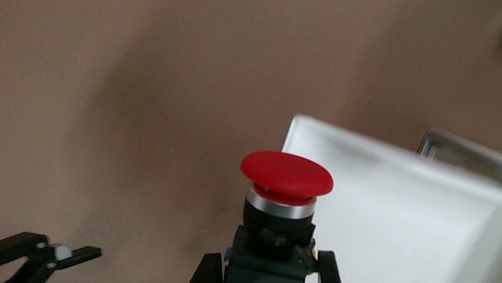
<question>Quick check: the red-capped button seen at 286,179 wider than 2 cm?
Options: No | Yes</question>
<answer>Yes</answer>
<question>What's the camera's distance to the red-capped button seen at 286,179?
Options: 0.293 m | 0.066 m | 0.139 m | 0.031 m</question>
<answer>0.139 m</answer>
